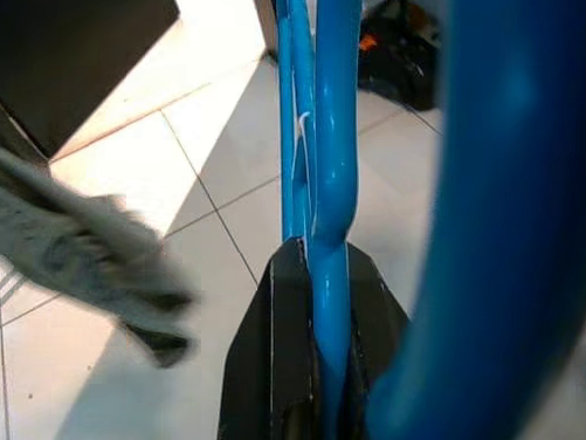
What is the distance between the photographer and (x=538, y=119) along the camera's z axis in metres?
0.05

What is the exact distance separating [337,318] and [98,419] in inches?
35.61

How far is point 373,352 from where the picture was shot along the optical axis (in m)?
0.07

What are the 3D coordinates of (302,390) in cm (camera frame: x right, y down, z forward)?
(0.1, 2.3, 6.7)

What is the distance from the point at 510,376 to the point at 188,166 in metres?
1.15

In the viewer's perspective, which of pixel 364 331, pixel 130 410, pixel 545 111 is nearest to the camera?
pixel 545 111

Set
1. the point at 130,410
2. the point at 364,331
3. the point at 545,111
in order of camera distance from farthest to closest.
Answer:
the point at 130,410 → the point at 364,331 → the point at 545,111

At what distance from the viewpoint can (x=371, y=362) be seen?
70mm

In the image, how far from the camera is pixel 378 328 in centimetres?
7.3

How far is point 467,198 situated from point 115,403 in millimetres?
923

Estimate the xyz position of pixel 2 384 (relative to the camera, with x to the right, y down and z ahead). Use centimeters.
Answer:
(-55.0, 31.0, 89.5)

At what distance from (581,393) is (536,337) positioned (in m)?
0.96

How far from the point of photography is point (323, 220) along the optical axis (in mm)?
72

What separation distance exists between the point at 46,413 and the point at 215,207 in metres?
0.51

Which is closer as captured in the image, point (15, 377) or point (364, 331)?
point (364, 331)

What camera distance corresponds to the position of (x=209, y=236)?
1018 mm

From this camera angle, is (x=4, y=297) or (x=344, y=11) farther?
(x=4, y=297)

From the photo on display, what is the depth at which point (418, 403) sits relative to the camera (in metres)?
0.06

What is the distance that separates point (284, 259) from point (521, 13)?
0.06 metres

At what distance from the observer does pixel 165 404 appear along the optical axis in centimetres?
83.8

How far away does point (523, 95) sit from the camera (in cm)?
5.3

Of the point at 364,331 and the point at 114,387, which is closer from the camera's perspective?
the point at 364,331

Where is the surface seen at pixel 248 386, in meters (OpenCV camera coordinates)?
(-0.006, 0.023, 0.068)
